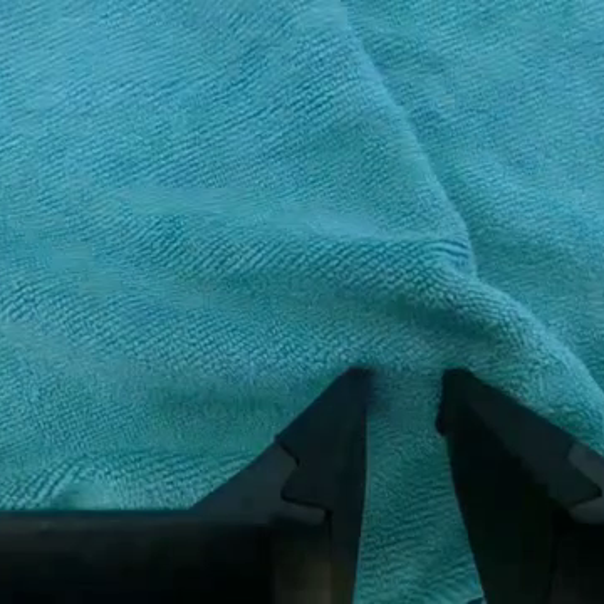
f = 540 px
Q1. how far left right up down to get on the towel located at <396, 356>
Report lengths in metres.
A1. Left 0.002 m / up 0.006 m

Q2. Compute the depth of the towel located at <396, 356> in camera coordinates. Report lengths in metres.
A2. 0.111 m

